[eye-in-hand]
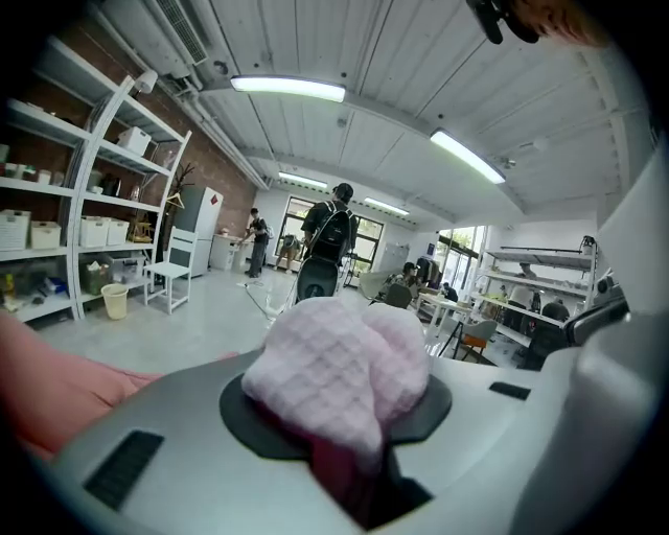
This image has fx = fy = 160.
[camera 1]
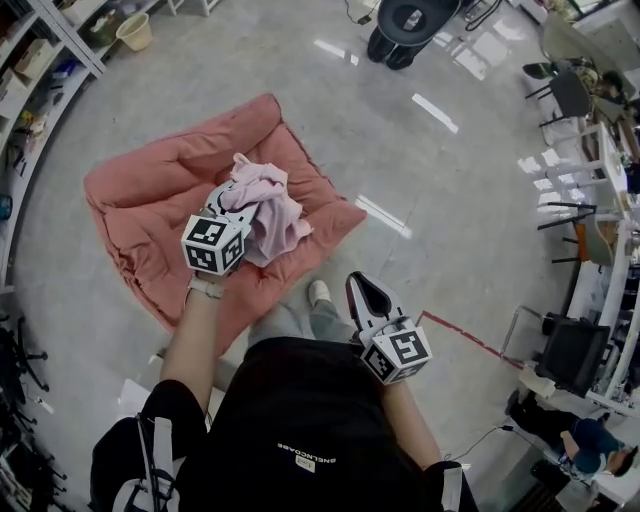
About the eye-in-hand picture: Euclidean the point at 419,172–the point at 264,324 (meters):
4.57
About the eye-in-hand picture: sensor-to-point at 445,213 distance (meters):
4.82
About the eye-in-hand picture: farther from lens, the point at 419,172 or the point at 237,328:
point at 419,172
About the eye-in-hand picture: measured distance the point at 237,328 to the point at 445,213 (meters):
6.52
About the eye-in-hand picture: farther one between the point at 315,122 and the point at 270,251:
point at 270,251
